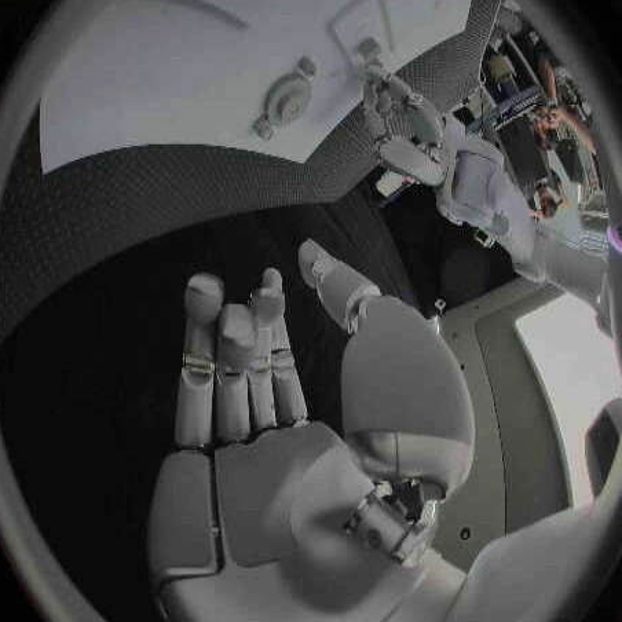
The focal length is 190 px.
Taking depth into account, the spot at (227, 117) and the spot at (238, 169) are 9.9 cm apart.
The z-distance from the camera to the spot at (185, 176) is 17.9 cm.
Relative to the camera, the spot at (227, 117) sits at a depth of 14.9 cm.
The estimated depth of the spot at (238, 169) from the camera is 24.5 cm.
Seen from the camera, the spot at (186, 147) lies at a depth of 14.8 cm.
